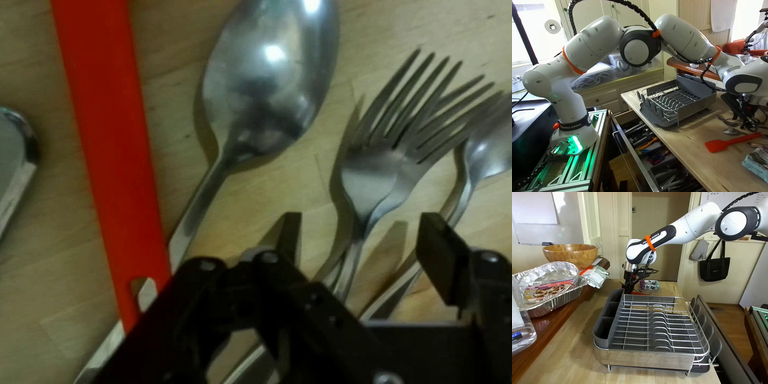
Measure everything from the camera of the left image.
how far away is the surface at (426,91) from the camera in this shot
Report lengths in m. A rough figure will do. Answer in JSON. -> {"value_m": 0.15}
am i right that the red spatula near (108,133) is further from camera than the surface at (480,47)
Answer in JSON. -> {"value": false}
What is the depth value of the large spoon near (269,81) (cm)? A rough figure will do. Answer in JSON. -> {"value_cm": 13}
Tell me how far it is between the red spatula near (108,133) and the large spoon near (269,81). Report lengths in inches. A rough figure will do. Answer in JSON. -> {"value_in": 2}
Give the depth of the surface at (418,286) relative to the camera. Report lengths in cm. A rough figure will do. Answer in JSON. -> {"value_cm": 19}
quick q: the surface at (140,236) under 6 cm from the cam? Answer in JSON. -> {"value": false}
